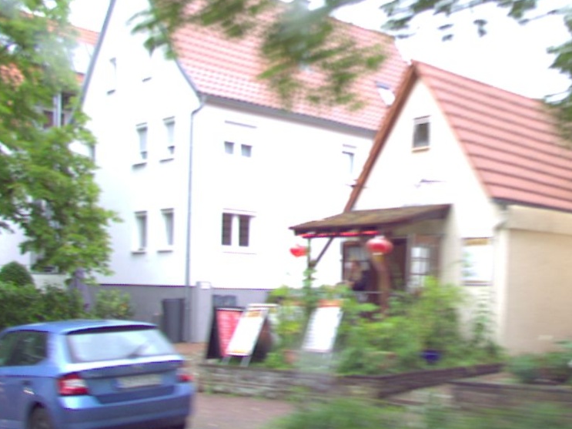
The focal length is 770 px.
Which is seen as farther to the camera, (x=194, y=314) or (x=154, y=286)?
(x=154, y=286)

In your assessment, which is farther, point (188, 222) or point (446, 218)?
point (188, 222)

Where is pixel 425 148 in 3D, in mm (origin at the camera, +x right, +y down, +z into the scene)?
(2817, -1294, 15483)

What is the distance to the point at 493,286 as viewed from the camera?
44.9 feet

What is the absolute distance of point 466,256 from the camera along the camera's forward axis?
1427 centimetres

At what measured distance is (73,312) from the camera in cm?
1978

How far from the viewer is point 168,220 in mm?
23167

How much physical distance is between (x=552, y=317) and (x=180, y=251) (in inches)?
441

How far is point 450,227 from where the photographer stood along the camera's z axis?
48.1 ft

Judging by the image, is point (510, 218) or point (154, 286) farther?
point (154, 286)

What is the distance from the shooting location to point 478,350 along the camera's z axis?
1349cm

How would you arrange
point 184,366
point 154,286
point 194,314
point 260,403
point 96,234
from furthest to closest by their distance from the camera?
point 154,286 → point 194,314 → point 96,234 → point 260,403 → point 184,366

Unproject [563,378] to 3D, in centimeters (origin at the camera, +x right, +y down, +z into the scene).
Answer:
(354, 202, 934)

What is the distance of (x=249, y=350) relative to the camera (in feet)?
43.1

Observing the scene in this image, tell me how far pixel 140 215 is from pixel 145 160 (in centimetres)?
180

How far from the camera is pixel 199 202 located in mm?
21651

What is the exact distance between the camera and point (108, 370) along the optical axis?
320 inches

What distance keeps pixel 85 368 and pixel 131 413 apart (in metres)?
0.64

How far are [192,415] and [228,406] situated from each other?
339 centimetres

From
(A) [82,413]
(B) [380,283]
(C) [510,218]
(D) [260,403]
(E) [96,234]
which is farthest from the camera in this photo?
(E) [96,234]

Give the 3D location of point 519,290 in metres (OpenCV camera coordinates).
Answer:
(4.33, 1.36, 13.82)

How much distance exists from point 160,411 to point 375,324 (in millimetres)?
6471

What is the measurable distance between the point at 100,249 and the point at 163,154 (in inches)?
198
